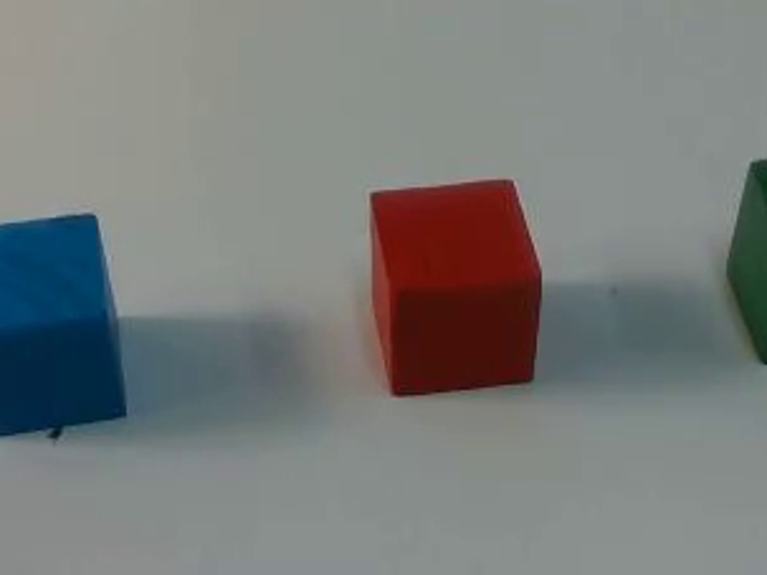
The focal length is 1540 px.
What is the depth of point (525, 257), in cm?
49.0
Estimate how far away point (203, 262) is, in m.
0.568
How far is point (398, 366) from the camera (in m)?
0.508
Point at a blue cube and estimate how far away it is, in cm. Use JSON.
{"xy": [31, 317], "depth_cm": 47.9}
